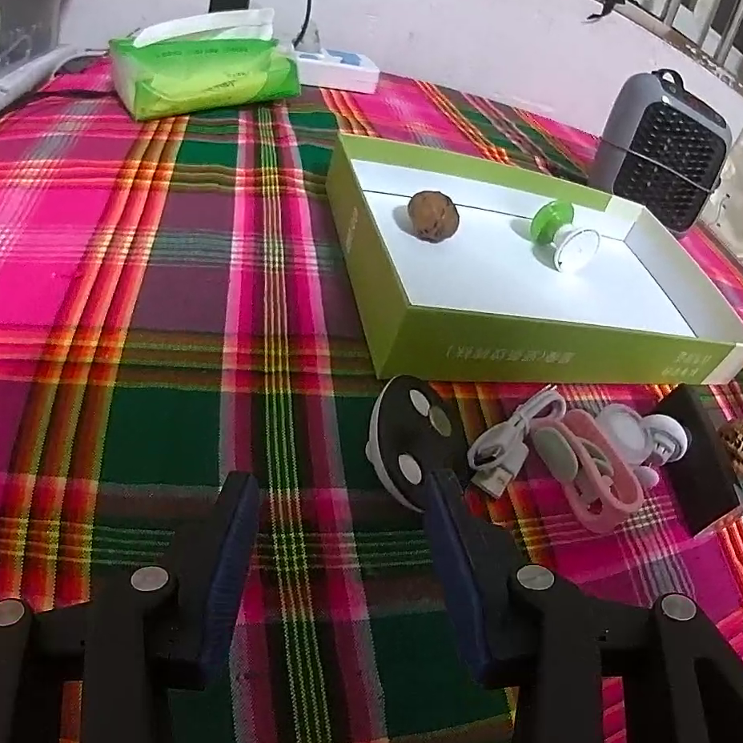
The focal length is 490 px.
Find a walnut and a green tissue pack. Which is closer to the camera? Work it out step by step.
Walnut: at (431, 212), depth ≈ 23.6 cm
Green tissue pack: at (209, 61), depth ≈ 30.7 cm
Depths: 23.6 < 30.7
Closer: walnut
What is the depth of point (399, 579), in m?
0.131
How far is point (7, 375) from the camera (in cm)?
14.4
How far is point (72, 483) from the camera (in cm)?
12.7
